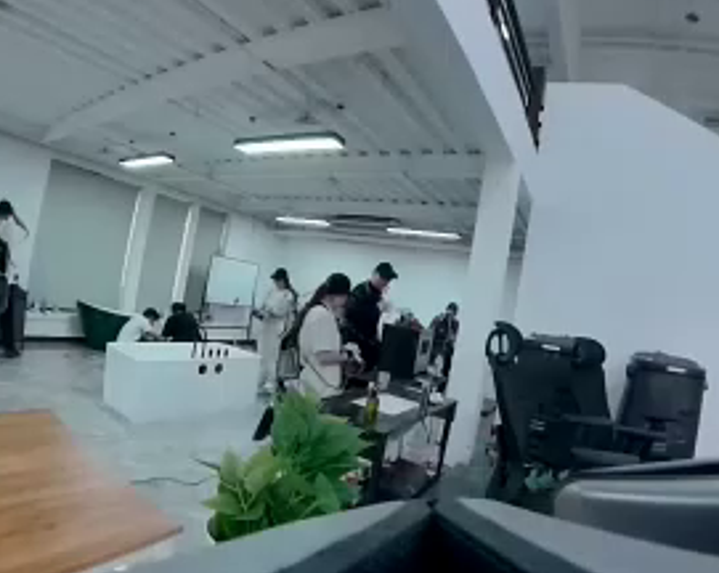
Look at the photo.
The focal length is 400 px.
(1) Guess how far the plant at (287,468) is from the lens.
Solution: 0.49 metres
(2) Can you tell how far the spot at (287,248) is from the camera?
Solution: 6.36 metres
(3) Along the viewing direction, how far away is the spot at (91,401)?
Solution: 3.56 metres
(4) How far back from the lens is the spot at (208,362)?
Solution: 4.02 metres
(5) Measure the straight-line distance from the spot at (287,248) to the plant at (287,468).
Solution: 6.01 metres
(6) The spot at (155,234) is how far from the camera?
Solution: 5.47 metres
(7) Farther one, the spot at (234,35) or the spot at (529,171)?
Solution: the spot at (529,171)
